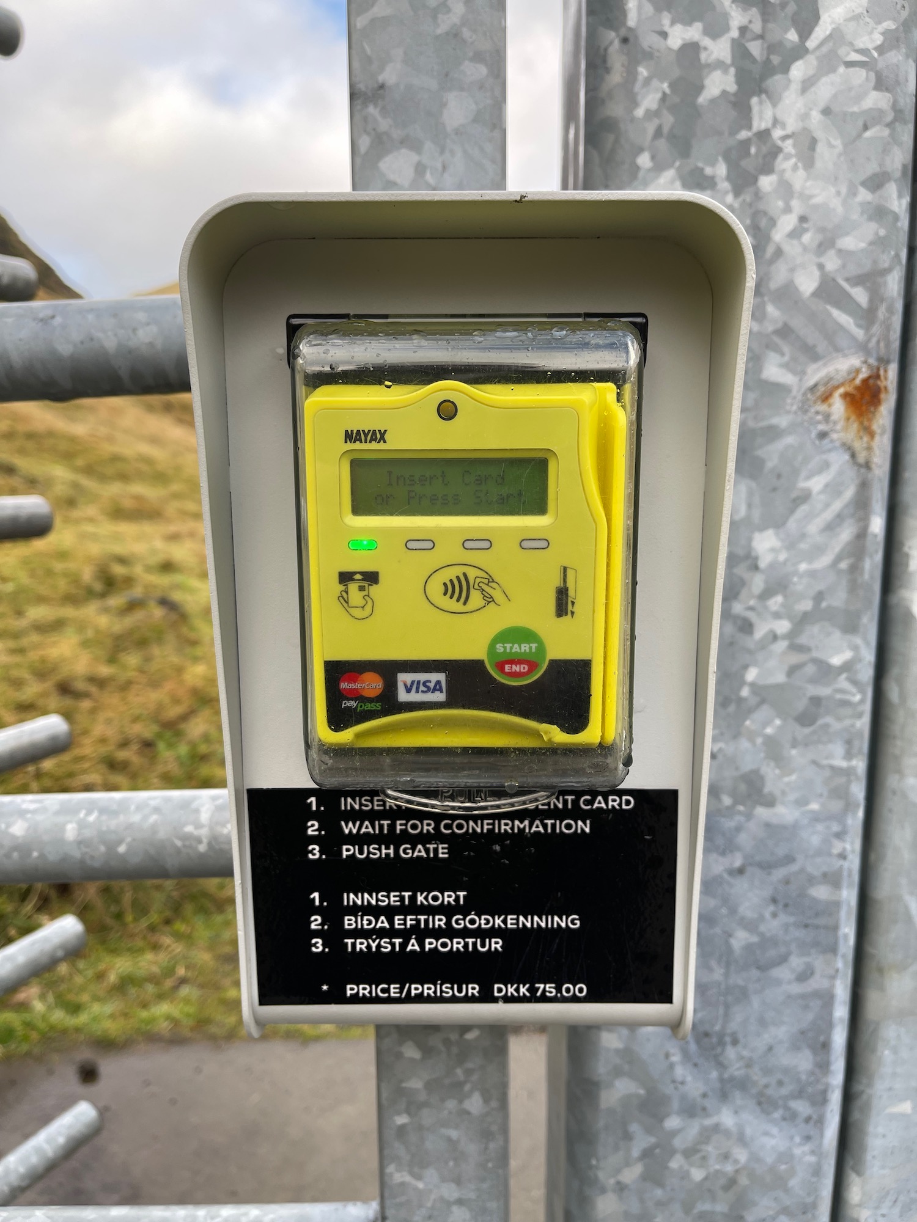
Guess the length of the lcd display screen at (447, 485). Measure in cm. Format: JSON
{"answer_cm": 5.7}
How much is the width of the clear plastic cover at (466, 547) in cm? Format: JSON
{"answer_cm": 9.7}
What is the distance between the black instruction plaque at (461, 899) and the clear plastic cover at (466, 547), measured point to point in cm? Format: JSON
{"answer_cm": 12.1}
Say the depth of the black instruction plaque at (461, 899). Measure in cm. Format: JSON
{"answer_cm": 42.0}
